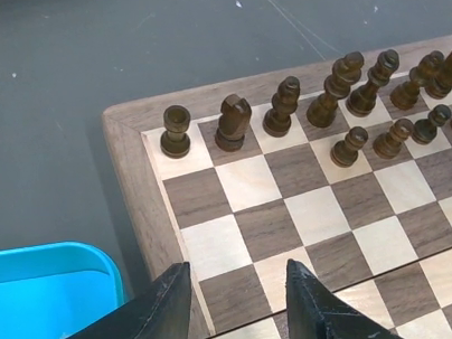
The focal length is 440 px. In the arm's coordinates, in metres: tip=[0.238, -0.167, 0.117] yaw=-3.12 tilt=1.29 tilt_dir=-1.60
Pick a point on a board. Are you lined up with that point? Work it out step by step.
Board: at (401, 235)
Going straight down, the gripper lands at: (212, 316)
Error right in the picture ≈ 0.107 m
Error up in the picture ≈ 0.050 m
Picture right, in the arm's axes = (cos(yaw), sin(yaw)) = (cos(-3.12), sin(-3.12)) = (-1.000, -0.022)
Picture up, in the arm's axes = (-sin(yaw), cos(yaw)) = (0.022, -1.000)
Move = error right × picture right + error up × picture up = 0.107 × (-1.000, -0.022) + 0.050 × (0.022, -1.000) = (-0.106, -0.052) m
Target = tip + move = (0.238, -0.167) + (-0.106, -0.052) = (0.132, -0.219) m
Length of the move = √((-0.106)² + (-0.052)²) = 0.118 m
Lined up (within 0.02 m)? 0.118 ≥ 0.02, so no
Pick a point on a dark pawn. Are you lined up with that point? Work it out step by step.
Dark pawn: at (344, 153)
Going straight down, the gripper lands at: (212, 316)
Error right in the picture ≈ 0.073 m
Error up in the picture ≈ 0.093 m
Picture right, in the arm's axes = (cos(yaw), sin(yaw)) = (cos(-3.12), sin(-3.12)) = (-1.000, -0.022)
Picture up, in the arm's axes = (-sin(yaw), cos(yaw)) = (0.022, -1.000)
Move = error right × picture right + error up × picture up = 0.073 × (-1.000, -0.022) + 0.093 × (0.022, -1.000) = (-0.071, -0.095) m
Target = tip + move = (0.238, -0.167) + (-0.071, -0.095) = (0.167, -0.262) m
Length of the move = √((-0.071)² + (-0.095)²) = 0.119 m
Lined up (within 0.02 m)? 0.119 ≥ 0.02, so no
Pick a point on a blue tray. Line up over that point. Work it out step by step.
Blue tray: at (16, 302)
Going straight down, the gripper lands at: (212, 316)
Error right in the picture ≈ -0.102 m
Error up in the picture ≈ 0.007 m
Picture right, in the arm's axes = (cos(yaw), sin(yaw)) = (cos(-3.12), sin(-3.12)) = (-1.000, -0.022)
Picture up, in the arm's axes = (-sin(yaw), cos(yaw)) = (0.022, -1.000)
Move = error right × picture right + error up × picture up = -0.102 × (-1.000, -0.022) + 0.007 × (0.022, -1.000) = (0.102, -0.005) m
Target = tip + move = (0.238, -0.167) + (0.102, -0.005) = (0.340, -0.172) m
Length of the move = √(0.102² + (-0.005)²) = 0.102 m
Already lined up (within 0.02 m)? 0.102 ≥ 0.02, so no
